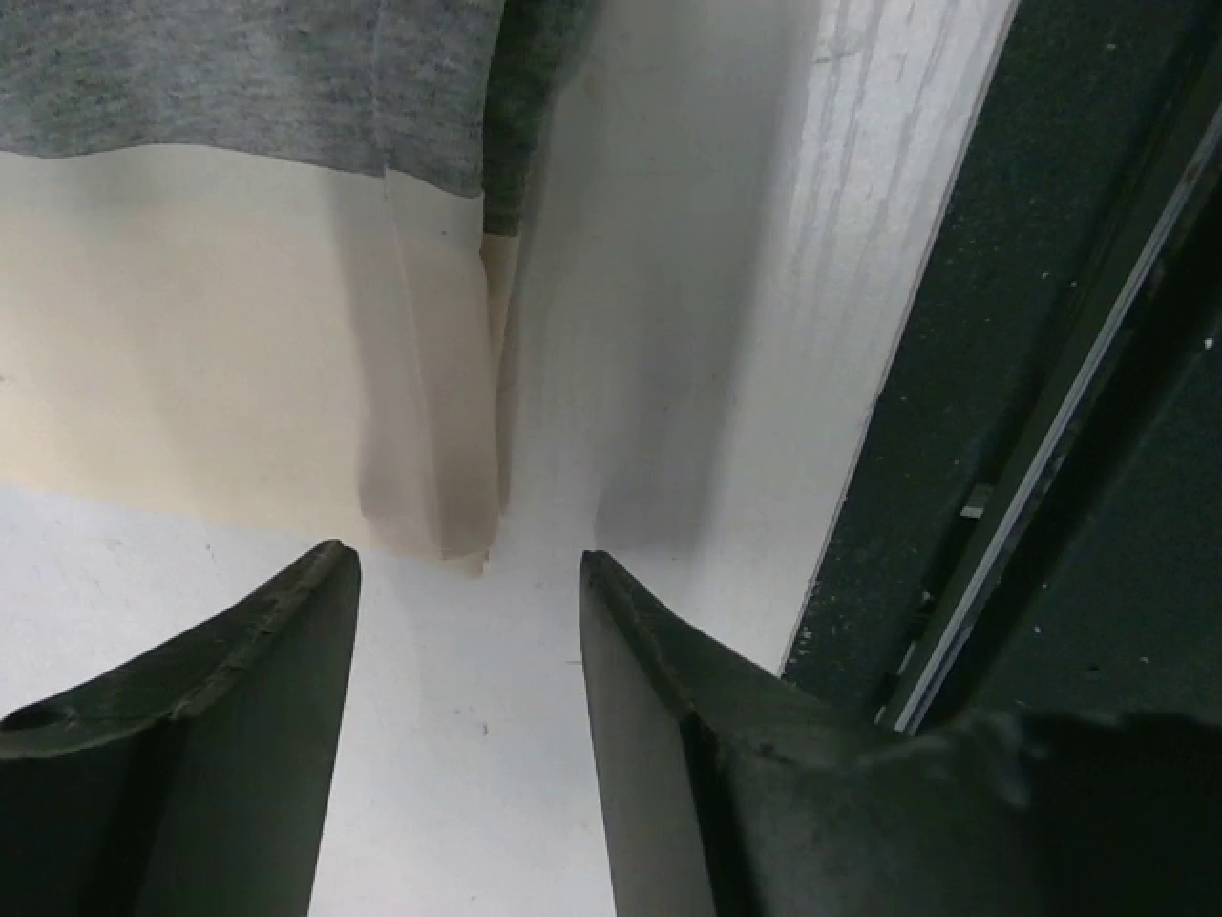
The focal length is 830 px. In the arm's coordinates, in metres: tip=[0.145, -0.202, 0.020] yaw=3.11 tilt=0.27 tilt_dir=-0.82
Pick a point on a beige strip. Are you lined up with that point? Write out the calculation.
Beige strip: pixel (69, 363)
Spot straight below the gripper: (473, 531)
Gap right in the image ≈ -0.077 m
Gap up in the image ≈ 0.026 m
Image right, in the arm's axes = (cos(yaw), sin(yaw)) = (cos(3.11), sin(3.11)) = (-1.000, 0.032)
Image up, in the arm's axes = (-sin(yaw), cos(yaw)) = (-0.032, -1.000)
Move = gap right × image right + gap up × image up = -0.077 × (-1.000, 0.032) + 0.026 × (-0.032, -1.000) = (0.076, -0.028) m
New position = tip + move = (0.145, -0.202) + (0.076, -0.028) = (0.221, -0.230) m
Distance to move = √(0.076² + (-0.028)²) = 0.081 m
Lined up (within 0.02 m)? 0.081 ≥ 0.02, so no
